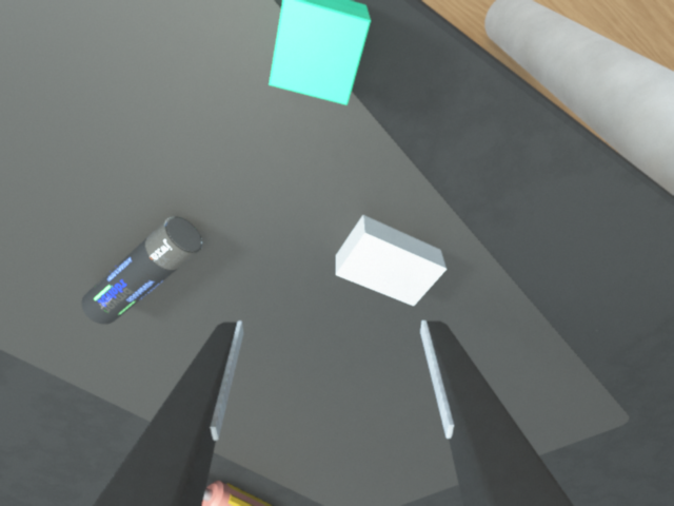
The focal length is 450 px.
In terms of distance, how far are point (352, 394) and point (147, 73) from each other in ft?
0.669

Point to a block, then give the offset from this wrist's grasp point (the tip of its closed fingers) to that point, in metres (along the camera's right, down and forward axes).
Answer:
[389,260], offset (0.024, -0.018, 0.059)

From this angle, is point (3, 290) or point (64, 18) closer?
point (64, 18)

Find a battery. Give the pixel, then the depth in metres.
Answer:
[142,270], 0.187 metres

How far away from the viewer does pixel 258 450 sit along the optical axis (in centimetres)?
31.3

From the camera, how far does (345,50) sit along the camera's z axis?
12.8cm

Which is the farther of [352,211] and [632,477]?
[632,477]

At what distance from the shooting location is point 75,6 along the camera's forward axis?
14.2 cm

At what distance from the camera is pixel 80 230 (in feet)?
0.644

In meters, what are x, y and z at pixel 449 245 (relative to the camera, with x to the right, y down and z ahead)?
(0.051, -0.004, 0.202)

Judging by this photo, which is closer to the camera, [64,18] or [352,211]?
[64,18]

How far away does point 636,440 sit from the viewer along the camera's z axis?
1.006 ft

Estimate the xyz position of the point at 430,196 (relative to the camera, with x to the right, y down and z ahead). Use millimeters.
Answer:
(39, -23, 186)

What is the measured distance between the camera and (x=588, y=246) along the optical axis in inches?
7.99

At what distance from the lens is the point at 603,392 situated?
0.272m

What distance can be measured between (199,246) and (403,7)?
0.119m

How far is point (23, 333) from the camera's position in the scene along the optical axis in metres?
0.238

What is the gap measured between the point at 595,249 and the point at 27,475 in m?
0.411

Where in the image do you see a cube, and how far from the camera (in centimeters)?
(319,47), 12.7 centimeters

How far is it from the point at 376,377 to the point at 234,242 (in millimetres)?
121
